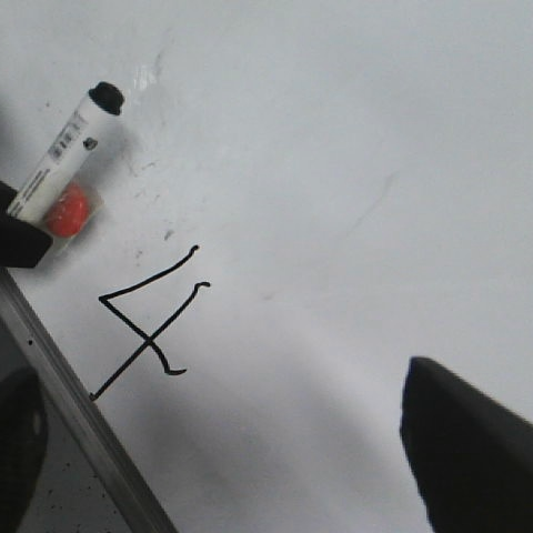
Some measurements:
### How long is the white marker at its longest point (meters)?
0.073 meters

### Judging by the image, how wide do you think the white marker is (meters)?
0.015 meters

